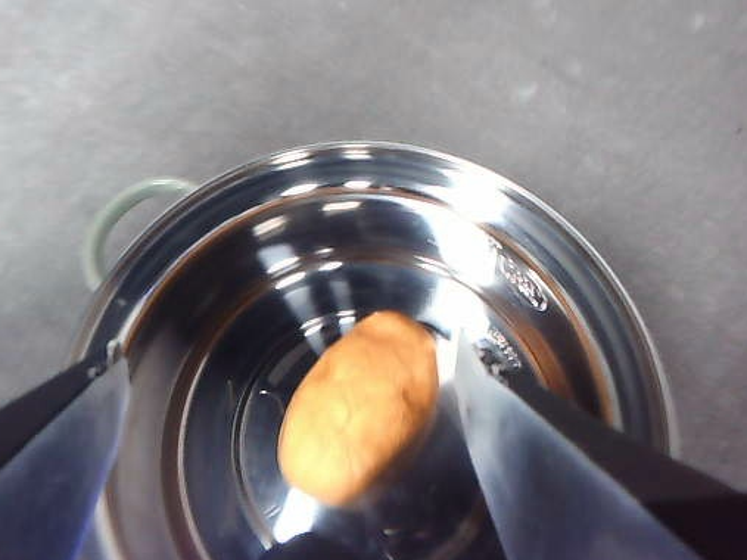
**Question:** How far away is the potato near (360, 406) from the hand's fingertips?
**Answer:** 16.1 cm

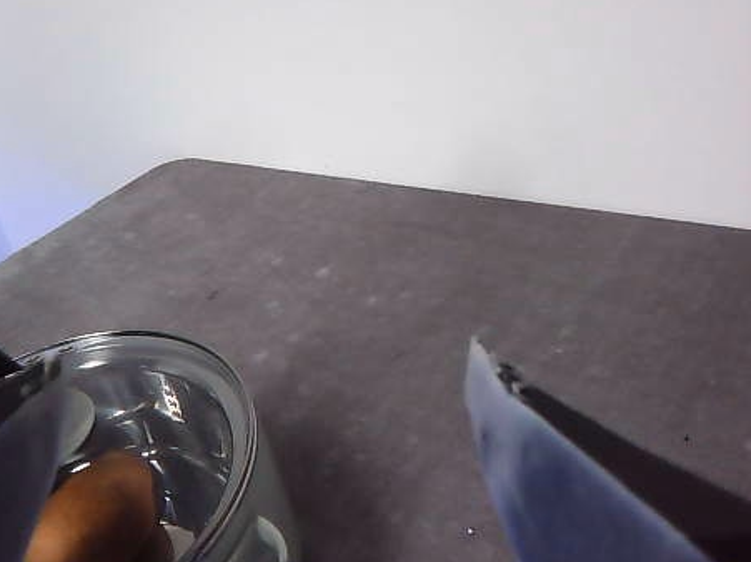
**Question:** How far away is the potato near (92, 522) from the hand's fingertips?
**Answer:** 34.5 cm

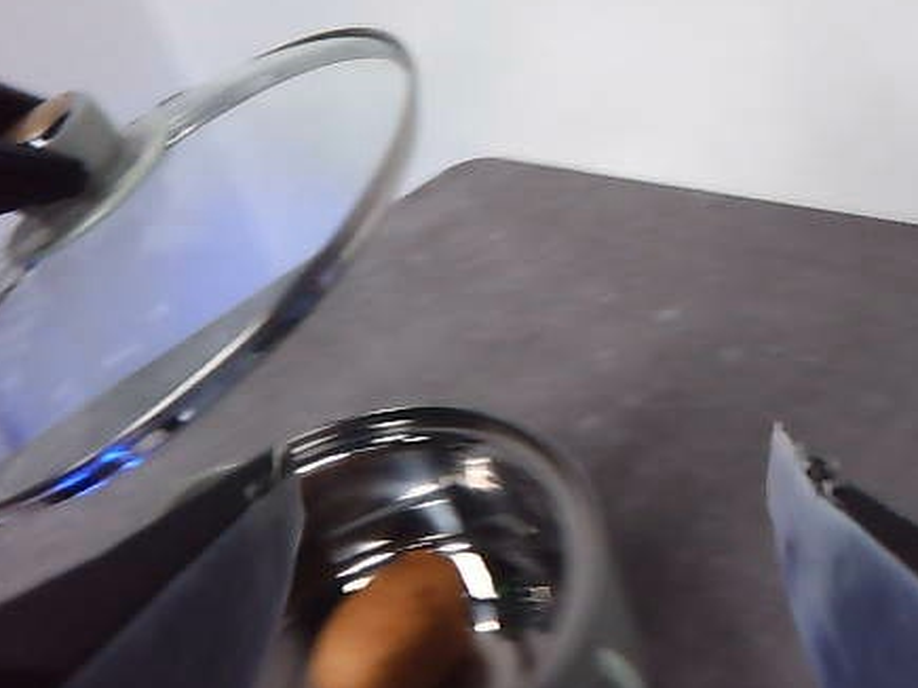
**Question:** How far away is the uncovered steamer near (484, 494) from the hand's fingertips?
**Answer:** 39.5 cm

